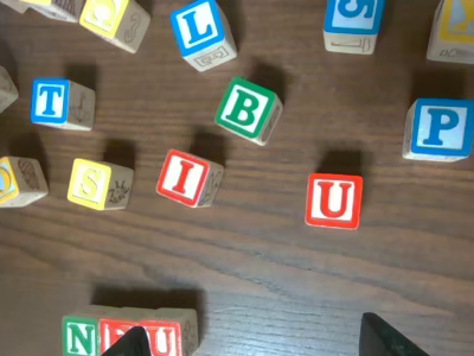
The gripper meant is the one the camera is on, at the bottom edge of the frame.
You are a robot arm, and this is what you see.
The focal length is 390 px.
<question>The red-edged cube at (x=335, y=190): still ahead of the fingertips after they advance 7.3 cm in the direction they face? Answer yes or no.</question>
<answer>yes</answer>
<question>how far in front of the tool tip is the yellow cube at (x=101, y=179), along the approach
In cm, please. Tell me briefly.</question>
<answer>About 17.1 cm along the axis.</answer>
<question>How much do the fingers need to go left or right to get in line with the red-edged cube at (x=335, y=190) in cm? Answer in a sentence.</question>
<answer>My estimate is 5.1 cm to the right.</answer>
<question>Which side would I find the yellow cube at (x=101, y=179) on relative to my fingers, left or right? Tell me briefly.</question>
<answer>Left.</answer>
